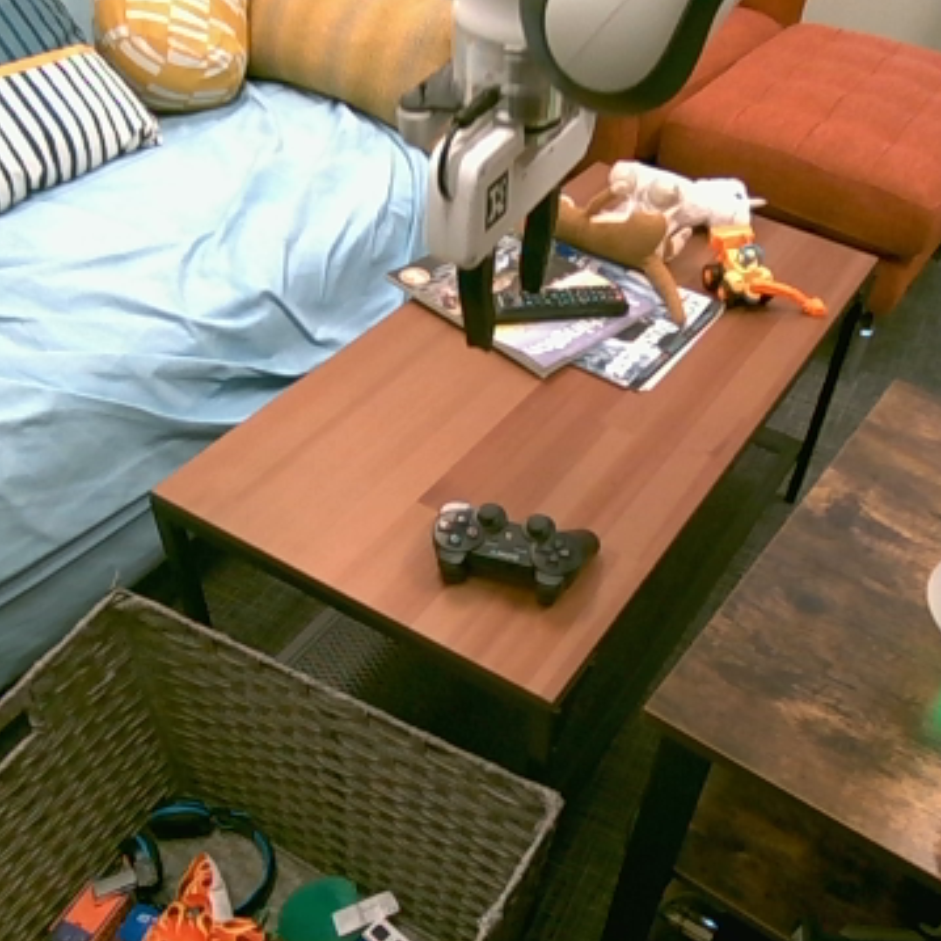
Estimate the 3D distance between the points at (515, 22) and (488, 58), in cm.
2.7
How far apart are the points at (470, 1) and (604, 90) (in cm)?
14.5
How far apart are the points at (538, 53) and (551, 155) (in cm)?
18.7
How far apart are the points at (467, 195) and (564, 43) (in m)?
0.136
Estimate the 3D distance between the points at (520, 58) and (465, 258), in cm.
12.2
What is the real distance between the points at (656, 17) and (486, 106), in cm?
16.4
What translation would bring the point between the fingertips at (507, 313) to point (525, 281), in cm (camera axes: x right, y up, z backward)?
1.4, 3.1, -2.3
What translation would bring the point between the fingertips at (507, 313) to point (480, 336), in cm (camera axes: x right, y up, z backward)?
-1.8, -2.7, 3.7
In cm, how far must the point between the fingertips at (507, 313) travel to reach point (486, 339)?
4.9
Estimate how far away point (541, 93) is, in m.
0.642
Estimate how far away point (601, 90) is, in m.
0.534
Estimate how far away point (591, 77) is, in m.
0.529
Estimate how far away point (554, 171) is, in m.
0.743
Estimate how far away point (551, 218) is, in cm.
79.3
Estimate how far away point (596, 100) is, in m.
0.544
